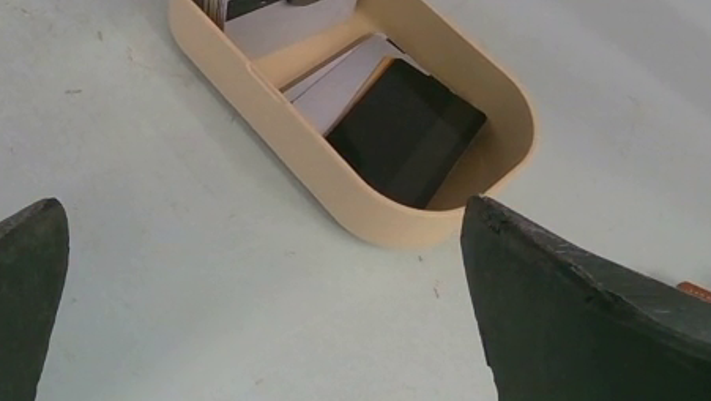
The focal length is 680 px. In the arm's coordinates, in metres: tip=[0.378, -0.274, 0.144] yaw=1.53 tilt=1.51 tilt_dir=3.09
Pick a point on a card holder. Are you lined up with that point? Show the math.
Card holder: pixel (394, 224)
Where the gripper would land, going straight down: (210, 382)
Gap right in the image ≈ 0.069 m
Gap up in the image ≈ 0.056 m
Image right, in the arm's axes = (cos(yaw), sin(yaw)) = (cos(1.53), sin(1.53)) = (0.041, 0.999)
Image up, in the arm's axes = (-sin(yaw), cos(yaw)) = (-0.999, 0.041)
Move = gap right × image right + gap up × image up = 0.069 × (0.041, 0.999) + 0.056 × (-0.999, 0.041) = (-0.053, 0.071) m
Goal = tip + move = (0.378, -0.274) + (-0.053, 0.071) = (0.325, -0.203) m
Length of the move = √((-0.053)² + 0.071²) = 0.089 m
Lined up (within 0.02 m)? 0.089 ≥ 0.02, so no
